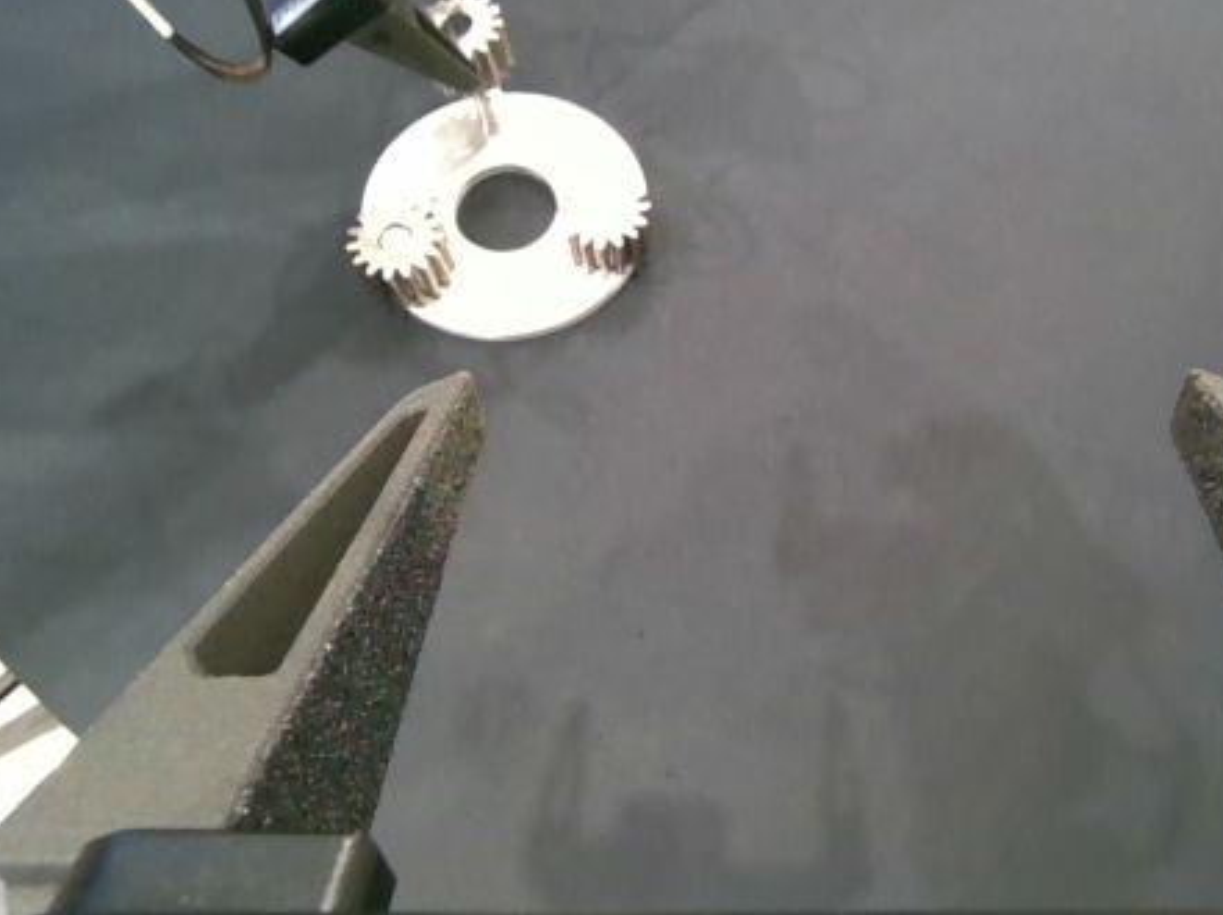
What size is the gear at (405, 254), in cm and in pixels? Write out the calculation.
True size ≈ 4.1 cm
Edges: (359, 268), (447, 243)
Size in pixels = √((447 - 359)² + (268 - 243)²) = 91 px
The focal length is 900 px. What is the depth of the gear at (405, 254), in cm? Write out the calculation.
Distance = focal length · true size / size in pixels = 900 · 4.1 / 91 = 40.5 cm
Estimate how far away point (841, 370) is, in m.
0.428
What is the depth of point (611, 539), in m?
0.396
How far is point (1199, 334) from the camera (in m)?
0.444
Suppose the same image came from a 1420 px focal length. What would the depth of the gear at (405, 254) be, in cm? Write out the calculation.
Distance = focal length · true size / size in pixels = 1420 · 4.1 / 91 = 64.0 cm
